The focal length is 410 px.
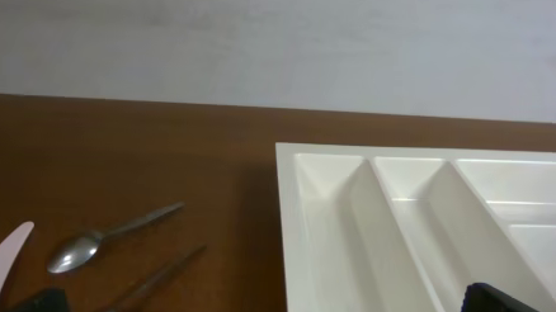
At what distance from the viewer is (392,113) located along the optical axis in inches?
24.74

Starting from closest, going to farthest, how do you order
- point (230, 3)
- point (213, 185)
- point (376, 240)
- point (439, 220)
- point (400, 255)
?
point (400, 255) < point (376, 240) < point (439, 220) < point (213, 185) < point (230, 3)

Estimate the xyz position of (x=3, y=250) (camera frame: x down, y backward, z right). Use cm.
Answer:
(7.8, -33.2, -22.8)

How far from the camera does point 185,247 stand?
352mm

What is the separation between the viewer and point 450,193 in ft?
1.311

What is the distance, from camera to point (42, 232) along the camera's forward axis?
355 millimetres

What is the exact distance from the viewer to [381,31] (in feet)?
1.862

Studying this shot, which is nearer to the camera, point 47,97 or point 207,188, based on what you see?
point 207,188

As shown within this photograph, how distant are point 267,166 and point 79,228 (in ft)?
0.677

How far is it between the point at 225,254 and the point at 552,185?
344 millimetres

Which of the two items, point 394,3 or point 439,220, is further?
point 394,3

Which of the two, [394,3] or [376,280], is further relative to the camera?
[394,3]

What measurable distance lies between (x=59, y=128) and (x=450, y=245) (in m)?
0.476

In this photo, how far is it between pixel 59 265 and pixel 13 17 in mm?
409

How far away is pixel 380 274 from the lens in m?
0.340

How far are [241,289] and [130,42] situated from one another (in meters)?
0.404

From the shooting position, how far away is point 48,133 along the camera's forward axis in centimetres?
51.0

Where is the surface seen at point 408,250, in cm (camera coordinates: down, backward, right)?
(7.0, -30.5, 9.6)

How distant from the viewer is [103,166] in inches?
17.81

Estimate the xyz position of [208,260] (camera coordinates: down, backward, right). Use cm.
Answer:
(8.7, -34.0, -5.8)

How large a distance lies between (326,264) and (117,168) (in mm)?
253

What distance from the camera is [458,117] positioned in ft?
2.075

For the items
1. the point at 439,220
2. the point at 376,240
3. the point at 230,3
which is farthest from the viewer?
the point at 230,3
